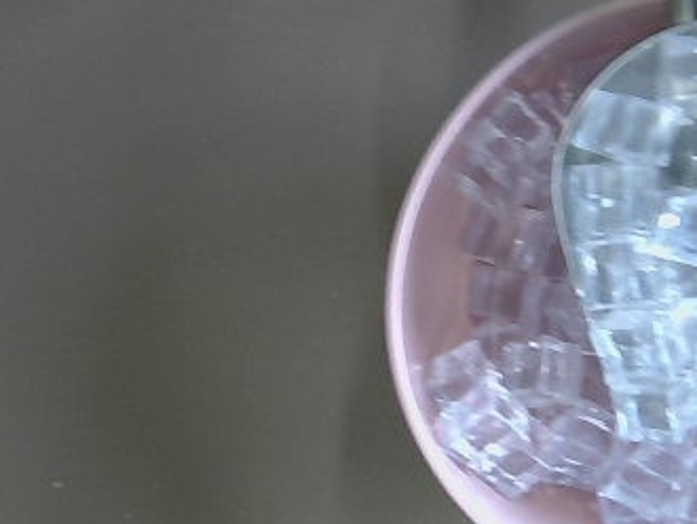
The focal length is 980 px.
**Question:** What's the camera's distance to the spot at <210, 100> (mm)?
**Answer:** Estimated at 400 millimetres.

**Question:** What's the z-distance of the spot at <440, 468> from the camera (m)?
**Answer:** I'd estimate 0.311 metres.

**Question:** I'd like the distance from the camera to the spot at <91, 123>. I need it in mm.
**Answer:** I'd say 398 millimetres.

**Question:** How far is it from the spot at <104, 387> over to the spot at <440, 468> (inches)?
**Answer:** The distance is about 6.1 inches.

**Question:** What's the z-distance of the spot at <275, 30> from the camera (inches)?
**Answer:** That's 15.8 inches.

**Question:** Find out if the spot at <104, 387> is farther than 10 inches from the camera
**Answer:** Yes

